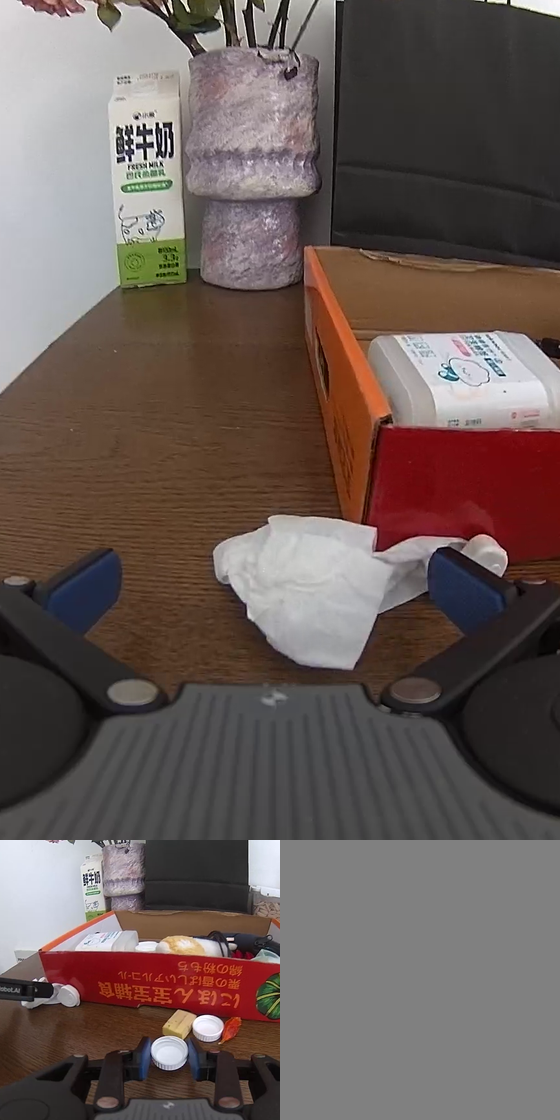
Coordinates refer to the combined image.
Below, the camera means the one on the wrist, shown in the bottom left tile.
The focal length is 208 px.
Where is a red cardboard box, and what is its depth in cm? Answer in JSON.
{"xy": [141, 984], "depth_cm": 21.6}
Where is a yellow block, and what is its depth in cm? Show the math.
Location: (179, 1020)
Edges: (168, 1020), (191, 1029)
Apparent span = √((191 - 168)² + (1029 - 1020)²) = 25 px
Physical span ≈ 2.5 cm
Distance from the camera = focal length × physical span / apparent span = 208 × 2.5 / 25 = 20.8 cm
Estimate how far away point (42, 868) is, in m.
0.656
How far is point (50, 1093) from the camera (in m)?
0.054
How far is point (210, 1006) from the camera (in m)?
0.213
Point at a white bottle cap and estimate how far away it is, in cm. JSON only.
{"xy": [169, 1052], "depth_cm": 13.5}
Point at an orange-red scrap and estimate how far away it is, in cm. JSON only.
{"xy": [231, 1030], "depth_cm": 18.8}
